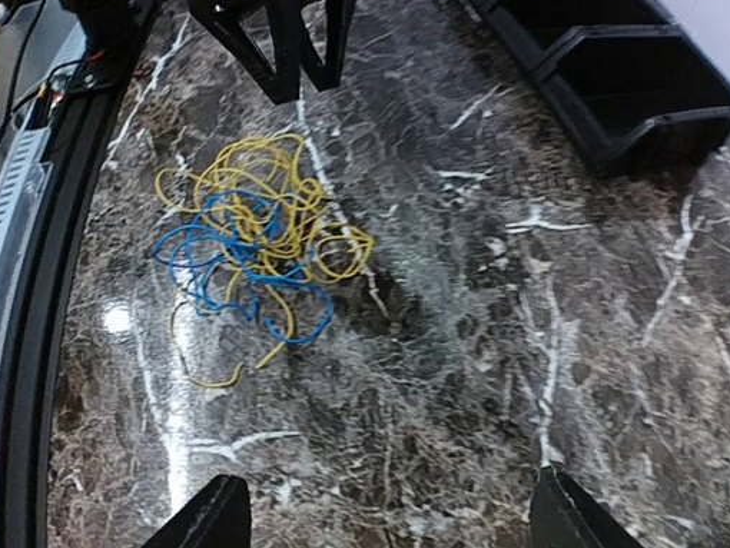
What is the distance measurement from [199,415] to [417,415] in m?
0.138

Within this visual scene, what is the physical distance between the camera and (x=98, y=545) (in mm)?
250

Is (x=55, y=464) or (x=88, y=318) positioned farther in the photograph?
(x=88, y=318)

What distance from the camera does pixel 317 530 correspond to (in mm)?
262

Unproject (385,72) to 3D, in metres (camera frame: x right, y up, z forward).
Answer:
(0.019, 0.197, 0.451)

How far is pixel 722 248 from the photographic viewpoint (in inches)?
13.76

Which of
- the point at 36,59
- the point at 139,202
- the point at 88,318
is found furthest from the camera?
the point at 36,59

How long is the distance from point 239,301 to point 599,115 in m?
0.368

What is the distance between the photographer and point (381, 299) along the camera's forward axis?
1.096 ft

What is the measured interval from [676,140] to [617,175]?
6.2 centimetres

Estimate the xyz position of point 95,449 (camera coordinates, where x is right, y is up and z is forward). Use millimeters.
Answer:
(-181, -118, 281)

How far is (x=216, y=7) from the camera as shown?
8.93 inches

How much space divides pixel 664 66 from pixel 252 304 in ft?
1.510

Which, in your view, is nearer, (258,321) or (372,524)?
(372,524)

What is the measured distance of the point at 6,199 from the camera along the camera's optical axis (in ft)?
1.251

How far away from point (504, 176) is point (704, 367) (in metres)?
0.222

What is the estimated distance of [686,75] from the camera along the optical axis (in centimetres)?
39.0

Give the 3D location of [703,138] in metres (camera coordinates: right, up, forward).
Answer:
(0.302, 0.119, 0.354)

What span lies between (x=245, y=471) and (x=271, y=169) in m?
0.235

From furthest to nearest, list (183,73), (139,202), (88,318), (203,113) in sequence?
(183,73)
(203,113)
(139,202)
(88,318)

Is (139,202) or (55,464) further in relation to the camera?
(139,202)

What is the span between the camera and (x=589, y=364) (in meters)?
0.307

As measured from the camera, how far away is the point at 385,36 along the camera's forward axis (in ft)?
1.581
